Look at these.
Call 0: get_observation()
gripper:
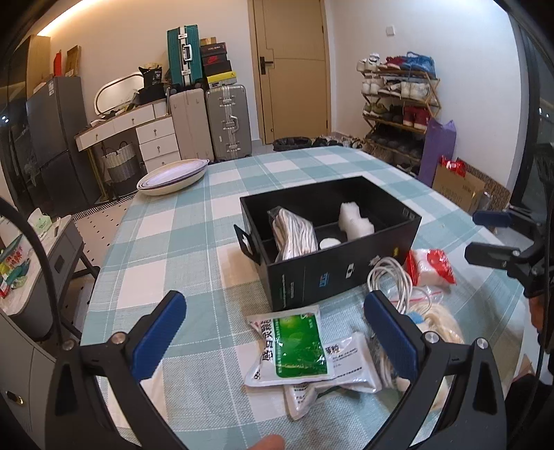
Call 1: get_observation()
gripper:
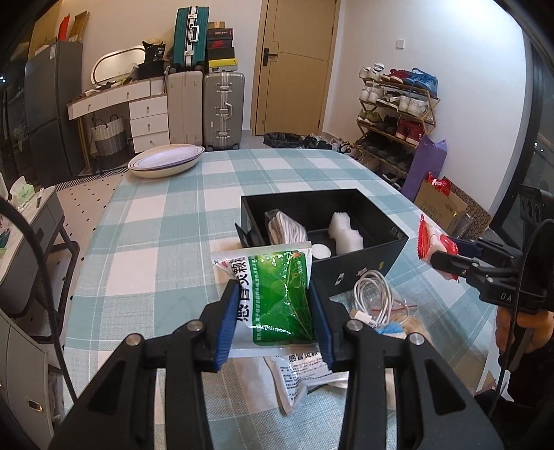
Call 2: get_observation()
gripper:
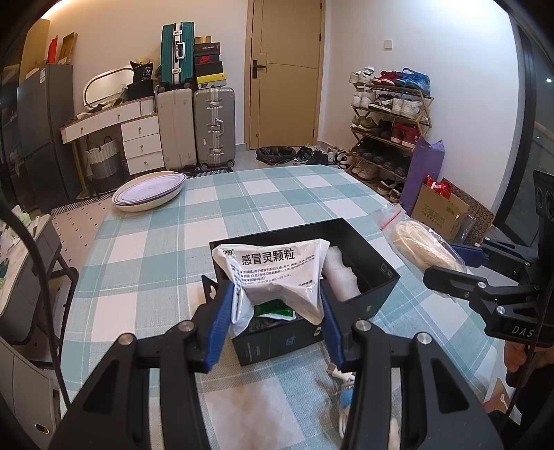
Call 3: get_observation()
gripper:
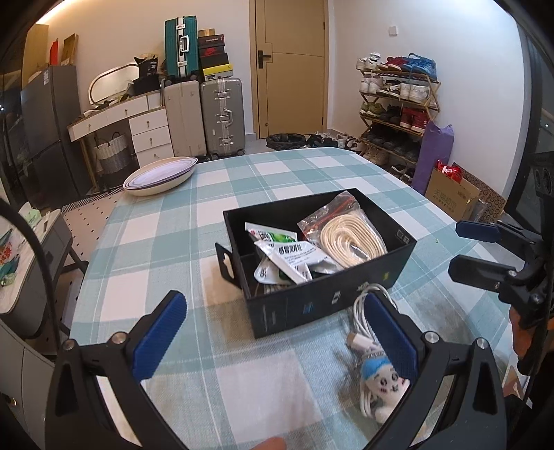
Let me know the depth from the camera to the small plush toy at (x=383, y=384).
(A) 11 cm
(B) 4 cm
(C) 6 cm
A
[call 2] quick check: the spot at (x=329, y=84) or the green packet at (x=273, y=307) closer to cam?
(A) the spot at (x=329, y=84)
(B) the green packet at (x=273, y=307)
B
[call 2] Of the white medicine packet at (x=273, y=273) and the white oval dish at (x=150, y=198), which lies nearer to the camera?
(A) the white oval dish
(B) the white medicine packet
B
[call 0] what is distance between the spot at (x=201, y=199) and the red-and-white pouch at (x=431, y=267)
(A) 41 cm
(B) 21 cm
A
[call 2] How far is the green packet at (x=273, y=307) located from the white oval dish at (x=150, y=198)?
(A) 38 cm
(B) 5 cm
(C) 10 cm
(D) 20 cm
A
